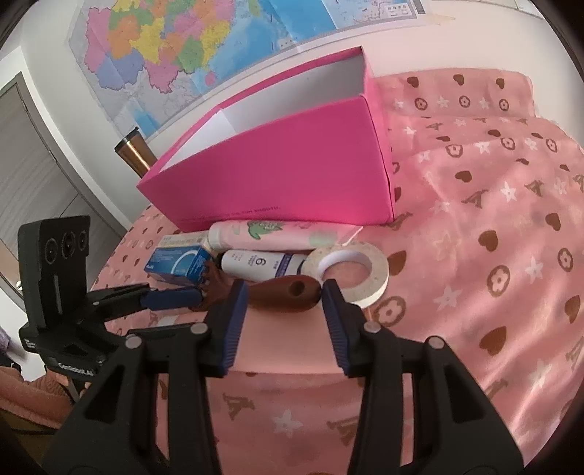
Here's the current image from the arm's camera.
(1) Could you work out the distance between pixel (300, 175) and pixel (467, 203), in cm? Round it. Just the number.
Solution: 14
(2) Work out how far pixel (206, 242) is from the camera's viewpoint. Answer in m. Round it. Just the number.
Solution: 0.23
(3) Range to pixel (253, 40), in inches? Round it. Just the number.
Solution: 11
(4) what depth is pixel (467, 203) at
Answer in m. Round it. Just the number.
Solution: 0.14
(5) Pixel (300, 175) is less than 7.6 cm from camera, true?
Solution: No
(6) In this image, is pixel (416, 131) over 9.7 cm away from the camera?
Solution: Yes
